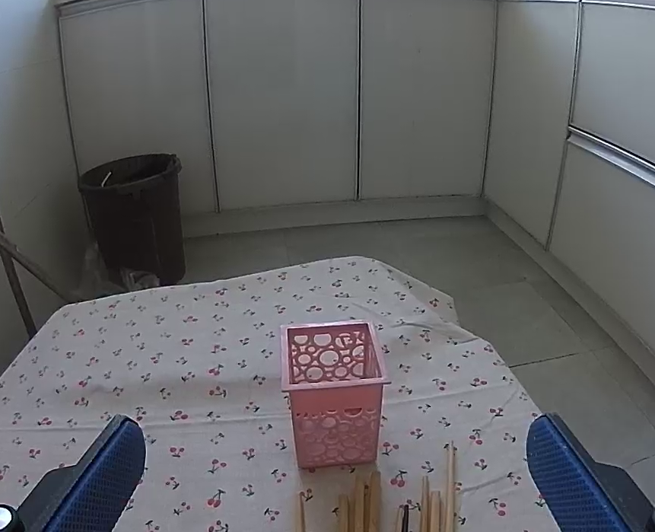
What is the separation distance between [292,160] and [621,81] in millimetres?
864

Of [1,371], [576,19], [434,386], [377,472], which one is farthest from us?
[576,19]

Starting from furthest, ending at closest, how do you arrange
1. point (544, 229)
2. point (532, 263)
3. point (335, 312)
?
point (532, 263)
point (544, 229)
point (335, 312)

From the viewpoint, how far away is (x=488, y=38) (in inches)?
46.37

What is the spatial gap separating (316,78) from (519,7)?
0.582 meters

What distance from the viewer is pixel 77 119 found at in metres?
1.103

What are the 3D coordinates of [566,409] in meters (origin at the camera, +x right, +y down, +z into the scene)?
(0.432, 0.256, 0.743)

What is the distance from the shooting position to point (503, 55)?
116.6cm

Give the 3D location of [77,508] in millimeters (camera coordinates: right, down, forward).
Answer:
(-48, 46, 72)

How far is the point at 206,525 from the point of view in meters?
0.318

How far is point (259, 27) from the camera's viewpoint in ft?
3.565

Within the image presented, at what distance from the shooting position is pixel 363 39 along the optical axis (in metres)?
1.141

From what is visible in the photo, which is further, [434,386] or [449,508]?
[434,386]

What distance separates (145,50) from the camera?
1.058m

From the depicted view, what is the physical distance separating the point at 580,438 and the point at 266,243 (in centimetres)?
95.4

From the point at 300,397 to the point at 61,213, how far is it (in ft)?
3.292

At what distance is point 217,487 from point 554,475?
0.329m

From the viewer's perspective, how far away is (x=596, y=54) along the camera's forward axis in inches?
31.12

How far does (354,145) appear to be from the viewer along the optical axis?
1.287 metres

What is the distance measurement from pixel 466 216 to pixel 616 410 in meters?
0.856

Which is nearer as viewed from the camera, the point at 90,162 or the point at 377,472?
the point at 377,472

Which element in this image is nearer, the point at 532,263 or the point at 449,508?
the point at 449,508

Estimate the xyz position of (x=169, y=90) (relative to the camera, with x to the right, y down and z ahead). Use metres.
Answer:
(-0.413, -0.460, 1.122)
